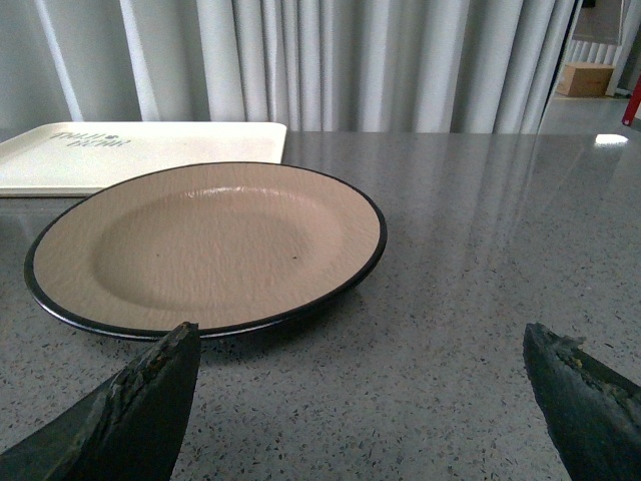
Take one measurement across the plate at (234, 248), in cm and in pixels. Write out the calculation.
True span: about 21.2 cm
Edge pixels: (25, 267), (385, 234)
Span in the image = sqrt((385 - 25)^2 + (267 - 234)^2) = 362 px
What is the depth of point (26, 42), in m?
0.636
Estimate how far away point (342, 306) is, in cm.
26.8
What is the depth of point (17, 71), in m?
0.651
